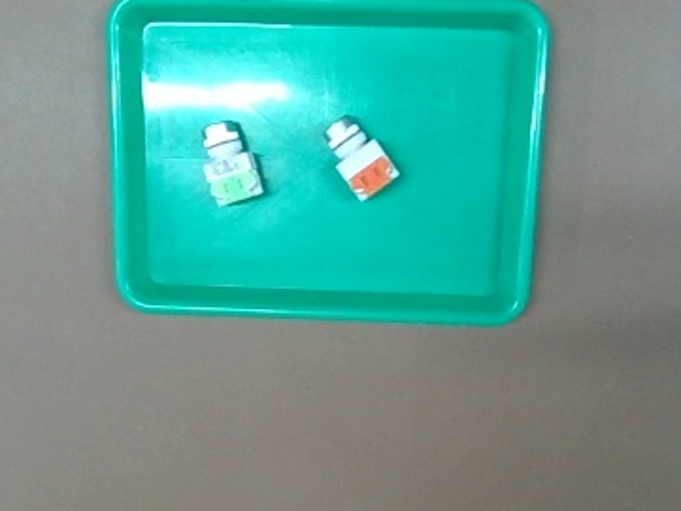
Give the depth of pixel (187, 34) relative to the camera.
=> Around 59.3 centimeters
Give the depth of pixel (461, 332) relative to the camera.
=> Around 62.1 centimeters
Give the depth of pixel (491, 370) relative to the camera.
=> Around 62.5 centimeters
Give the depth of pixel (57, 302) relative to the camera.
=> Around 63.2 centimeters
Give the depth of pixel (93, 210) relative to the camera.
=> Around 61.9 centimeters
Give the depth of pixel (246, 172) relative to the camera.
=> Around 58.0 centimeters
